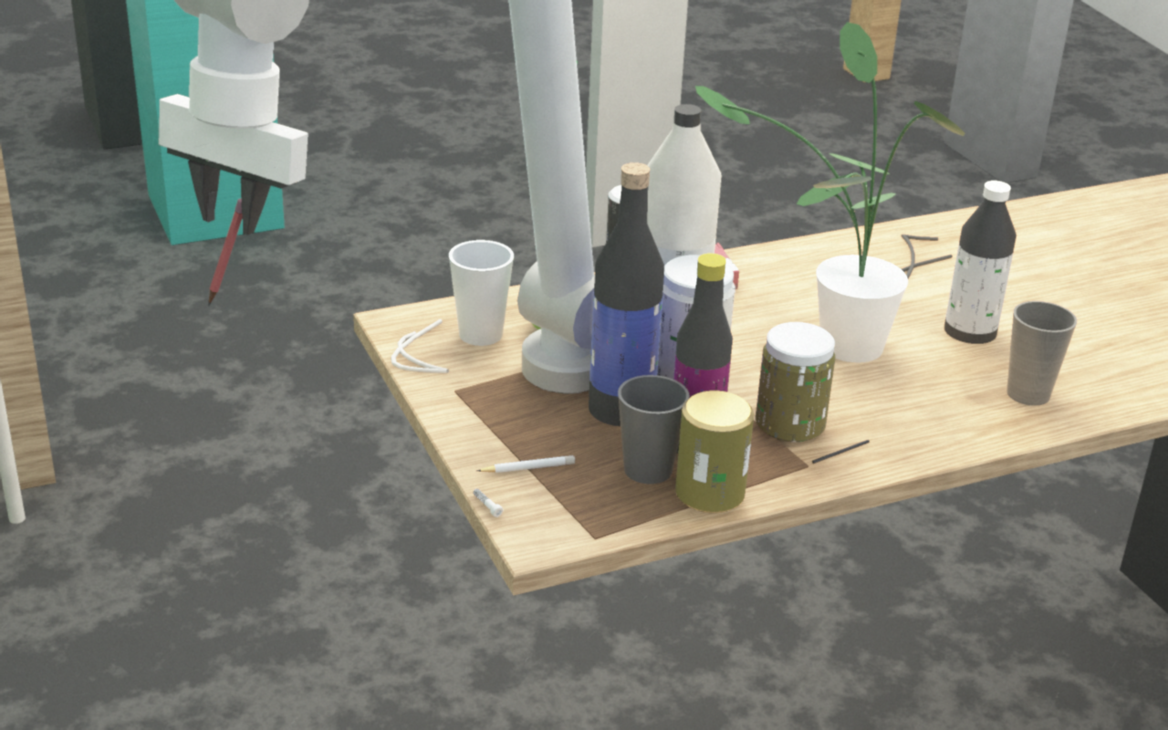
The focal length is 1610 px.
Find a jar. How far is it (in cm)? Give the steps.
Pixel: (795, 381)
Edges: (788, 441), (802, 323)
Apparent size = √((802 - 788)² + (441 - 323)²) = 119 px
Real size ≈ 13.2 cm
Distance = focal length · real size / apparent size = 1610 · 13.2 / 119 = 178.6 cm
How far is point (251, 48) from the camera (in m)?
1.344
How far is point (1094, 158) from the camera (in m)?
4.577
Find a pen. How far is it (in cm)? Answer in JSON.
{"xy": [529, 464], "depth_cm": 173.6}
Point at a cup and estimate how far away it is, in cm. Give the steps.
Pixel: (1037, 349)
Edges: (1016, 401), (1050, 302)
Apparent size = √((1050 - 1016)² + (401 - 302)²) = 105 px
Real size ≈ 12.3 cm
Distance = focal length · real size / apparent size = 1610 · 12.3 / 105 = 188.6 cm
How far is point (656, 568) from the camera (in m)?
2.920
